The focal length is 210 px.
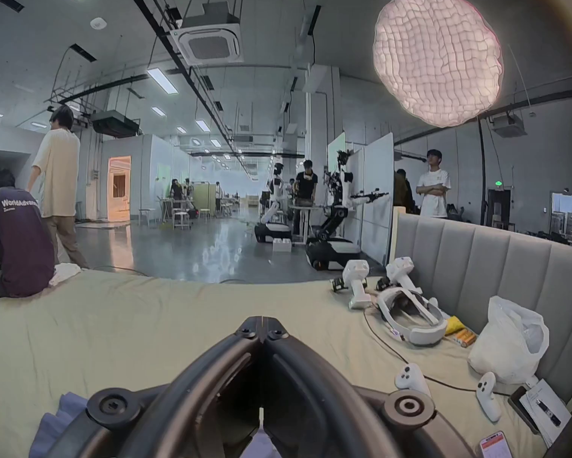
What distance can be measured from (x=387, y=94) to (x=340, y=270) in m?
6.658

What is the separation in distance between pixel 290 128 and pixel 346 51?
331.1 cm

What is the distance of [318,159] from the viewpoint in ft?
19.126

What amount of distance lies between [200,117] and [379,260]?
274.85 inches

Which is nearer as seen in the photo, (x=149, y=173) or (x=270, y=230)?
(x=270, y=230)

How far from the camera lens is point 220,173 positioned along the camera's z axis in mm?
6995

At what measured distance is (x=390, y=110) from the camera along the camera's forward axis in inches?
249.25

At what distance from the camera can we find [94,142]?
485.8 cm

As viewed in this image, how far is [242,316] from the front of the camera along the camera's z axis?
70.0 cm

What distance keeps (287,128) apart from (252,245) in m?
4.913

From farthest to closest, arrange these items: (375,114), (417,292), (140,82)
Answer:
1. (375,114)
2. (140,82)
3. (417,292)

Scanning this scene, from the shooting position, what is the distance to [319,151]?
5819 millimetres

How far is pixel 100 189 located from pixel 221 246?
5.711 metres

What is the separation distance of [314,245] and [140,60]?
5.784m

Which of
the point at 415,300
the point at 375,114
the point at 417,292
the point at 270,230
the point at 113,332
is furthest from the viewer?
the point at 375,114

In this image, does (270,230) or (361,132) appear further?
(361,132)

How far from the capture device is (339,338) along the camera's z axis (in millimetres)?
599

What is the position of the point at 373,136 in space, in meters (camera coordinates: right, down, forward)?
(3.080, -3.146, 6.617)

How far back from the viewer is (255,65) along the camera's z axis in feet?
16.622

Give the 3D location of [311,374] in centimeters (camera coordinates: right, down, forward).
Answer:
(1.0, 5.3, 6.7)

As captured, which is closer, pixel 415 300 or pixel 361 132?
pixel 415 300

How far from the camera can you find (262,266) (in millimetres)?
2831

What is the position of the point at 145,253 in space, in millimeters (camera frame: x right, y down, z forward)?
(-2310, 420, 3015)
